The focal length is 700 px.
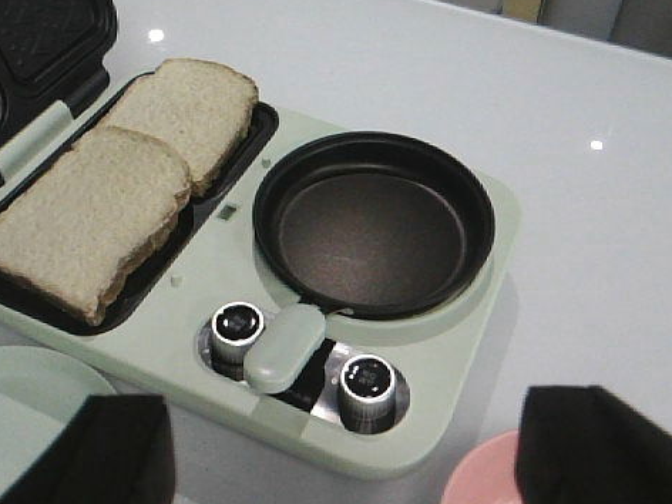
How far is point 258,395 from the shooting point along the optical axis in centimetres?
40.6

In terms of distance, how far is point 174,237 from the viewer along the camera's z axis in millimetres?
480

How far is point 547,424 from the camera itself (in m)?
0.098

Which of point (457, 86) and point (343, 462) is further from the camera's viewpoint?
point (457, 86)

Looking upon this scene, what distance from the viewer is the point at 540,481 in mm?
99

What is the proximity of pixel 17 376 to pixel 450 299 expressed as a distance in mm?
288

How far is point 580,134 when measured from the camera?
0.657 meters

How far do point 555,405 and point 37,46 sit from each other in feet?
1.697

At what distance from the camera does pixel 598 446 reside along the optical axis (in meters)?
0.093

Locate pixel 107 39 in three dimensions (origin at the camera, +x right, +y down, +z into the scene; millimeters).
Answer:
(-187, -174, 574)

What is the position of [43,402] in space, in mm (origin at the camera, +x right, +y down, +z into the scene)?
(-190, 97, 456)

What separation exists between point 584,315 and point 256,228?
0.831 feet

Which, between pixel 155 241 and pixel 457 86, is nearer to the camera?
pixel 155 241

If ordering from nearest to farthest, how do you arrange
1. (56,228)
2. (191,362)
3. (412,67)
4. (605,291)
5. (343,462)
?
1. (343,462)
2. (191,362)
3. (56,228)
4. (605,291)
5. (412,67)

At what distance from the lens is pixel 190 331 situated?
432 mm

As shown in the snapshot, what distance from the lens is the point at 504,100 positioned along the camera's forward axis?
0.685 m

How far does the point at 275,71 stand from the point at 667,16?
2.512ft
